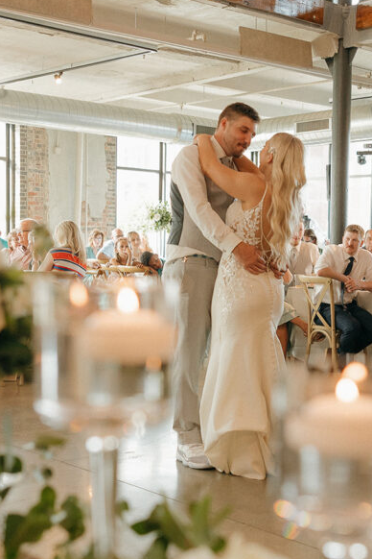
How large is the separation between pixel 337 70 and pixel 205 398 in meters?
5.61

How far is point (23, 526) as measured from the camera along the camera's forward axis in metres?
1.11

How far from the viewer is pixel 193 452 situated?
3976mm

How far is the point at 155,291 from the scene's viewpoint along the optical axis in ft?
3.30

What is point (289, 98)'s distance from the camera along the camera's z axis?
1341 centimetres

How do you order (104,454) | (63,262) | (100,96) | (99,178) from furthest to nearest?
(99,178) → (100,96) → (63,262) → (104,454)

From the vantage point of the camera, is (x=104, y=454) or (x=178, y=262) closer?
(x=104, y=454)

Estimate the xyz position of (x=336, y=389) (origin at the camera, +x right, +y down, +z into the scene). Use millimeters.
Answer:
(154, 112, 839)

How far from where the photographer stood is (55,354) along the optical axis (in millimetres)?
939

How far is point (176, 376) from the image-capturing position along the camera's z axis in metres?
3.97

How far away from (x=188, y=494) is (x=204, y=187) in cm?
141

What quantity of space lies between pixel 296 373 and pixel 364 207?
623 inches

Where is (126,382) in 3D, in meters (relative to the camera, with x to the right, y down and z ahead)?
(-0.07, 0.11, 0.92)

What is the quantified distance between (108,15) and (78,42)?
1015 mm

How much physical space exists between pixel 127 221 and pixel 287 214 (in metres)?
13.3

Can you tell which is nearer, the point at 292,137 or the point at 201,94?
the point at 292,137

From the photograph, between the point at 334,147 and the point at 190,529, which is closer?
the point at 190,529

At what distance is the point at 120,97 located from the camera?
13274 mm

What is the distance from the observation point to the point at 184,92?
13510 mm

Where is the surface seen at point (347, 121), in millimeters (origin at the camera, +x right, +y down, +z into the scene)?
(1694, -1652, 8419)

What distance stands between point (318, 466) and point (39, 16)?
22.5ft

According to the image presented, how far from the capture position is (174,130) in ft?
45.1

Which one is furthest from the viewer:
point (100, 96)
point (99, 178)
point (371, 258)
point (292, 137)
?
point (99, 178)
